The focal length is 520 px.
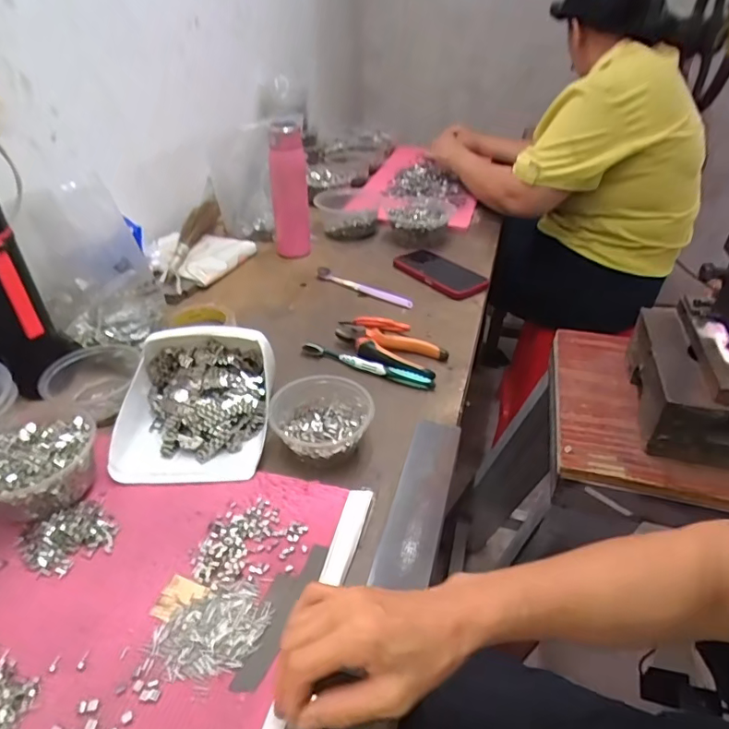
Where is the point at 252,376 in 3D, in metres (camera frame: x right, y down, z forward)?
(-0.126, 0.014, 0.581)

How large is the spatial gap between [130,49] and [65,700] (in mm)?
987

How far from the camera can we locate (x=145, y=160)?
983 millimetres

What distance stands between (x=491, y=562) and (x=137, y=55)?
4.122 feet

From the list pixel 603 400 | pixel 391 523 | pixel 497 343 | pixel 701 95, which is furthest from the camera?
pixel 497 343

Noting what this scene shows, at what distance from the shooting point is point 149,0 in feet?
2.955

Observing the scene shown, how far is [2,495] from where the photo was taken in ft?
1.405

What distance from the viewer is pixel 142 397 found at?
0.579 meters

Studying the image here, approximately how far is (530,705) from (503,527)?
0.700m

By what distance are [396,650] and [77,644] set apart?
245 mm

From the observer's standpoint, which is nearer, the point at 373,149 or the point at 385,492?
the point at 385,492

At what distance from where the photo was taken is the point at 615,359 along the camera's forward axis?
2.418ft

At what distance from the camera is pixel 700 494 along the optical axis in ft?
1.800

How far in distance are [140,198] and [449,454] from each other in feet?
2.632

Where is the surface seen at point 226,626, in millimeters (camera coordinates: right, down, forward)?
(-104, 198, 390)

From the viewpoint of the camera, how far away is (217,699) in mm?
353

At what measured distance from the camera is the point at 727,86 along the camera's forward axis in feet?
4.431

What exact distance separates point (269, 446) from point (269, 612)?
0.173 meters

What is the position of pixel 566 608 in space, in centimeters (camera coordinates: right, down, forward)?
(13.6, 16.4, 34.7)

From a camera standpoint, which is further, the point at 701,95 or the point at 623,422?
the point at 701,95

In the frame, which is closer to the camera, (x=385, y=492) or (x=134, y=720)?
(x=134, y=720)

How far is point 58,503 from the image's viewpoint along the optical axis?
0.458 metres

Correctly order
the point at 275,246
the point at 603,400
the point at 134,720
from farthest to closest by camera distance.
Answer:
1. the point at 275,246
2. the point at 603,400
3. the point at 134,720
